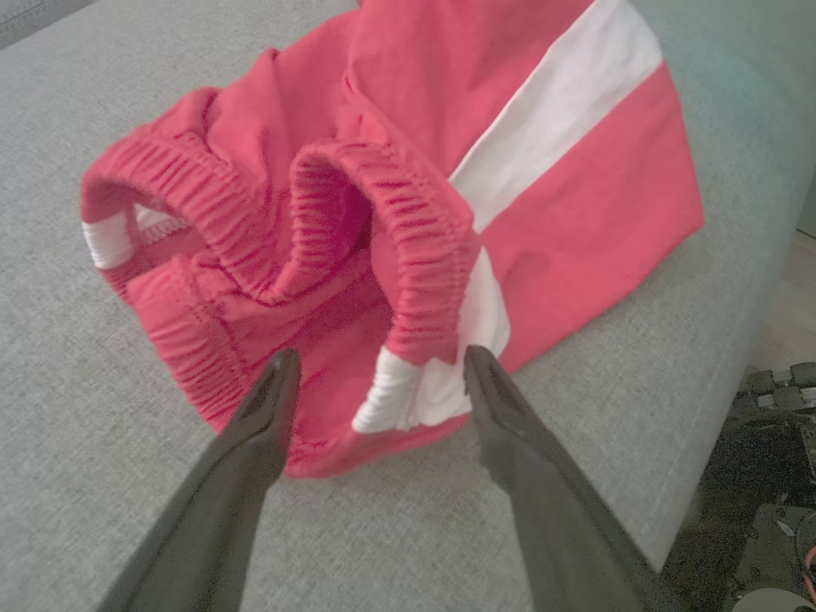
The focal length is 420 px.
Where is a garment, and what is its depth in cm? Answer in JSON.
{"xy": [385, 206], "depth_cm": 9.3}
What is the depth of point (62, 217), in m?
0.171
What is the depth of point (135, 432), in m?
0.133
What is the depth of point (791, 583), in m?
0.303
